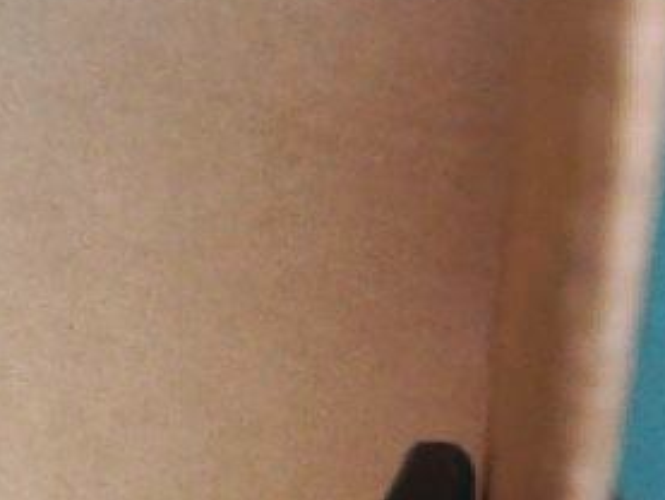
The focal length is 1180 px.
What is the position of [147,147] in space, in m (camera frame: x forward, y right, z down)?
(0.177, -0.027, -0.015)

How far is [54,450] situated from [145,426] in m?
0.01

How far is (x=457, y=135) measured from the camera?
0.17 meters

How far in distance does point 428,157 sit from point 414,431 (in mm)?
44

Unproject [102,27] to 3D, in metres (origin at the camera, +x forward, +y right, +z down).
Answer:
(0.173, -0.032, -0.031)

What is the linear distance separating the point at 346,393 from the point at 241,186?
3.6 centimetres

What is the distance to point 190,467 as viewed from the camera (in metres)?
0.19

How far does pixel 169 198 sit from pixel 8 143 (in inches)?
0.96

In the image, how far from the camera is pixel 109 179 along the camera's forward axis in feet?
0.59

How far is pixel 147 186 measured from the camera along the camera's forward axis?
7.04 inches

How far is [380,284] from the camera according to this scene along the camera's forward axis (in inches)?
6.97

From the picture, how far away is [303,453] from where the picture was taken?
188 mm

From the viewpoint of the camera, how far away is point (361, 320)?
0.18 metres

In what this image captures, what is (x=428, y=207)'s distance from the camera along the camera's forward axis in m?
0.17

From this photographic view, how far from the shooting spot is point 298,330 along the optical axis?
18.2cm

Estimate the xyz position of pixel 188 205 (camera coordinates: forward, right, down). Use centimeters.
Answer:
(17.9, -2.1, -0.7)

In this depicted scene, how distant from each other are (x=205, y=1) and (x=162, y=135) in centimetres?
2.1
